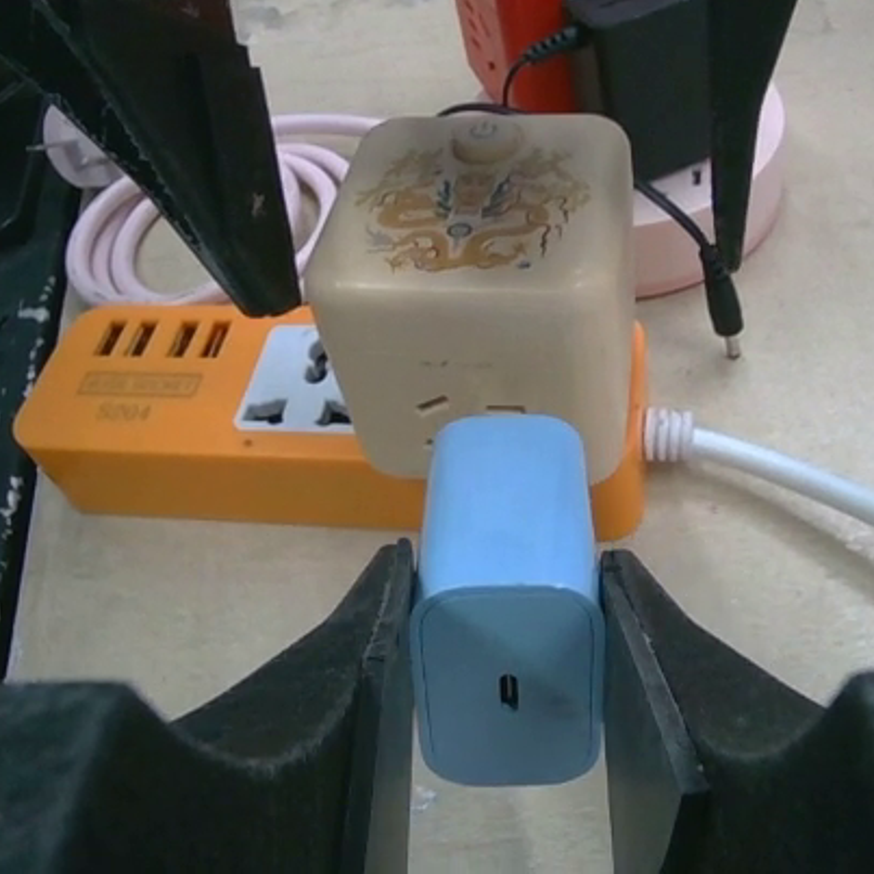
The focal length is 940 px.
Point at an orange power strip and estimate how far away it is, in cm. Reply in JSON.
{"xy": [148, 430], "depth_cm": 23.0}
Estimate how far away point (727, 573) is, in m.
0.218
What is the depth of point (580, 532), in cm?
11.7
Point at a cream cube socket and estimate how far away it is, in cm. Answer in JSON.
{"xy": [467, 276], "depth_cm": 16.1}
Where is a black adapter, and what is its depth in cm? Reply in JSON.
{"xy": [640, 16], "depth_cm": 23.2}
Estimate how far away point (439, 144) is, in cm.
18.8
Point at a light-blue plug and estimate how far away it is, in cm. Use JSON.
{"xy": [506, 625], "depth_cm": 9.5}
